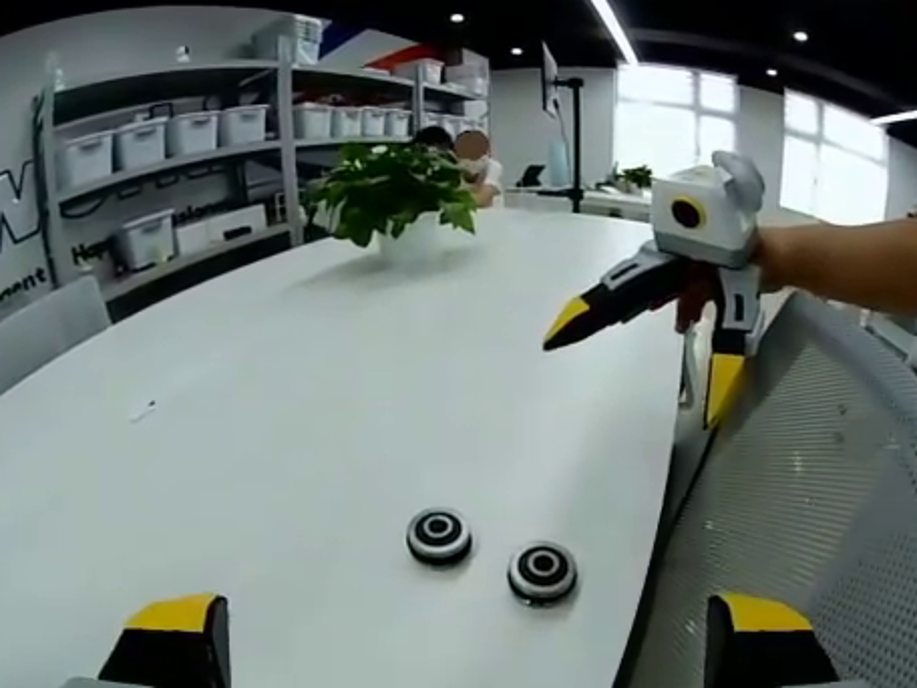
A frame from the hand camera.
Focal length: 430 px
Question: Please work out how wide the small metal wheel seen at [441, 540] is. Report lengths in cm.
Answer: around 4.3 centimetres

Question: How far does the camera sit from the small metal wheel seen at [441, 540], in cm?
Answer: around 27.0 centimetres

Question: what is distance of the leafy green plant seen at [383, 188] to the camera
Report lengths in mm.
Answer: around 795 millimetres

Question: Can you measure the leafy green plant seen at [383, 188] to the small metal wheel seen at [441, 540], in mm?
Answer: around 782 millimetres

